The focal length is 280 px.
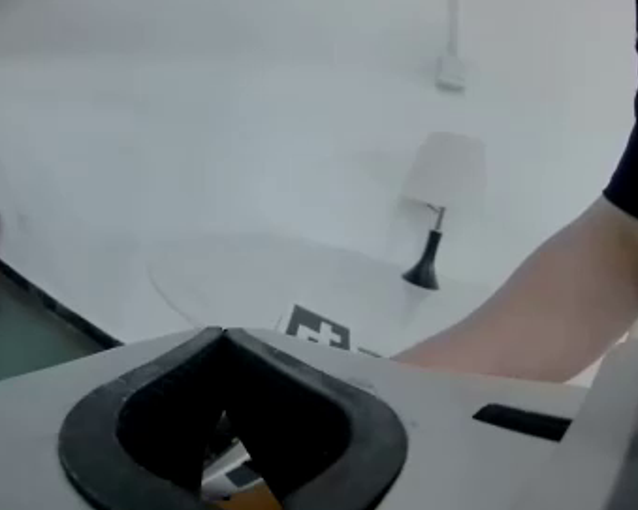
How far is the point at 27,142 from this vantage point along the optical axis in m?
0.830

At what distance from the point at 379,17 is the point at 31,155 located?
1.623 meters

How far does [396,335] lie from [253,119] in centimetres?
71.0

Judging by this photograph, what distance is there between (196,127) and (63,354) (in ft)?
3.641

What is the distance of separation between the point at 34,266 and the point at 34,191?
1.320ft

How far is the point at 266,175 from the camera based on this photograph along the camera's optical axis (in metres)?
0.845

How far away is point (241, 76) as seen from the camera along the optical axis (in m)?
0.771

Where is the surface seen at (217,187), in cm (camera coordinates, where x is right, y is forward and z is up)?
(-31.8, 85.8, 21.4)

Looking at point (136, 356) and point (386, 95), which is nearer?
point (136, 356)

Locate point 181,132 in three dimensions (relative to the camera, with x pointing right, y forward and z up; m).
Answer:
(-0.446, 0.817, 0.408)

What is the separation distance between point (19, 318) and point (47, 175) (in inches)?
28.55

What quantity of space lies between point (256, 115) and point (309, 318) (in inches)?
29.71

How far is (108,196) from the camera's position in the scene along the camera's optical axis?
2.884 ft

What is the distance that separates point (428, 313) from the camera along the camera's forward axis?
1.921 ft

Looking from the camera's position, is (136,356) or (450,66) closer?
(136,356)

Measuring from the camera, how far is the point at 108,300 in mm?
983

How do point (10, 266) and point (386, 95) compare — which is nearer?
point (386, 95)

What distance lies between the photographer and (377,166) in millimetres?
831

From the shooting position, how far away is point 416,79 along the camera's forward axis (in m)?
0.769

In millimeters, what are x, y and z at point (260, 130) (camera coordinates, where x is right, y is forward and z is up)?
(-164, 812, 380)

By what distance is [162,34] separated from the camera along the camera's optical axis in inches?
28.60
